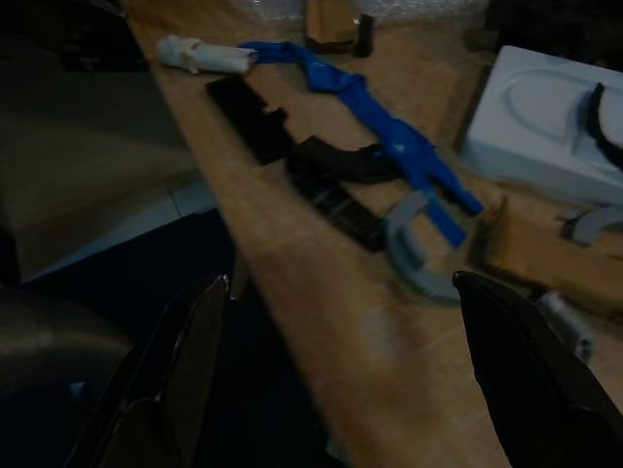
### Would point [366, 74] be farther from the viewpoint than point [204, 147]?
yes

### Tell me the distance from the camera to the blue tape strip at [389, 136]. (in mm) Reply in plain English.
Close to 275 mm.

### Depth reading at point [134, 372] (mm)? Reply in plain English.
The camera is 68 mm from point [134, 372].

### What's the camera's distance to point [372, 115] (mm)? Reply in plain English.
Estimated at 292 mm.

### Nearer to camera: point [169, 379], or point [283, 112]? Reply in plain English.
It's point [169, 379].

### the depth at point [420, 428] (mm)? Reply in plain English.
Somewhere near 179 mm.

### Taking depth into account, what's the distance between point [366, 74] and point [204, 147] (mm)? Reply in plain English.
approx 153 mm

### Find the real distance, not the image one, between point [372, 115] and the blue tape strip at [389, 136]. (in mm) Reply in plain English.
They're about 28 mm apart.

